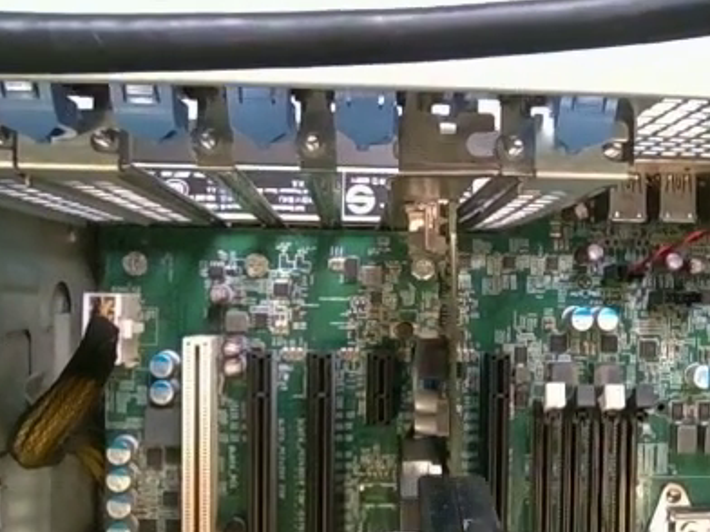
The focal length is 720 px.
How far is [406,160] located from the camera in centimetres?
14.5

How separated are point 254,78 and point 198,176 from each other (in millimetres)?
59

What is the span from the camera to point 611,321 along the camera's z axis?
0.244 m

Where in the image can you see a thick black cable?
(364,33)

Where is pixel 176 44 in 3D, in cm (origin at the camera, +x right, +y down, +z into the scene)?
(-2.4, -2.9, 9.8)

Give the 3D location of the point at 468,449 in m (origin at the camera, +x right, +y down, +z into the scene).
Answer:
(0.040, 0.065, 0.248)

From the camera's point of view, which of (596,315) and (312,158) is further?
(596,315)

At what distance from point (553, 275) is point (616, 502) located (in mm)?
85

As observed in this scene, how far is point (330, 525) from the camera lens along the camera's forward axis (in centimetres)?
24.5

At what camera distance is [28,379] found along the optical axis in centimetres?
21.2

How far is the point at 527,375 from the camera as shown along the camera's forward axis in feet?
0.822

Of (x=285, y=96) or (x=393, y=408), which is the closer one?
(x=285, y=96)

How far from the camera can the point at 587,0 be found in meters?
0.093

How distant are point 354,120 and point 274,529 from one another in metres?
0.163

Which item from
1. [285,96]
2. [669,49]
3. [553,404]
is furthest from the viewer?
[553,404]

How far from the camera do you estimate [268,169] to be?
0.481 feet

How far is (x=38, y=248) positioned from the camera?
0.220m

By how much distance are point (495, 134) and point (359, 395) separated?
130mm
